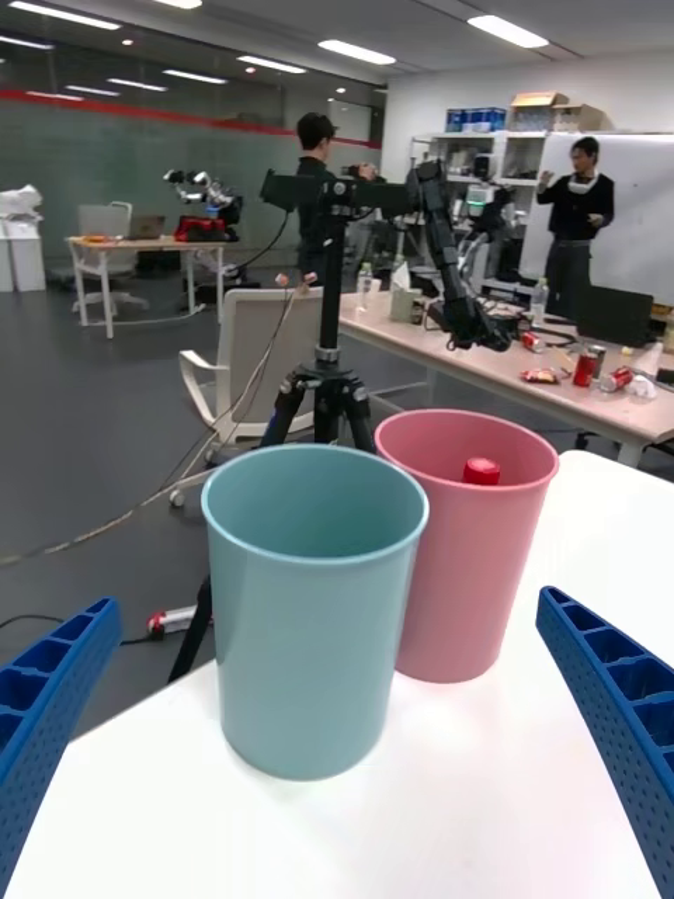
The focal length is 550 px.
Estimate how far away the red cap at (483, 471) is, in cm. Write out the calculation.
Real size ≈ 3.2 cm
Opposite edges: (462, 471), (500, 471)
Size in pixels = 500 − 462 = 38 px
Depth = focal length × real size / size in pixels = 550 × 3.2 / 38 = 46.3 cm
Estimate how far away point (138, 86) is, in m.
6.107
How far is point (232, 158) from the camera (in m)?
7.067
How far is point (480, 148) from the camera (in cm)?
699.0
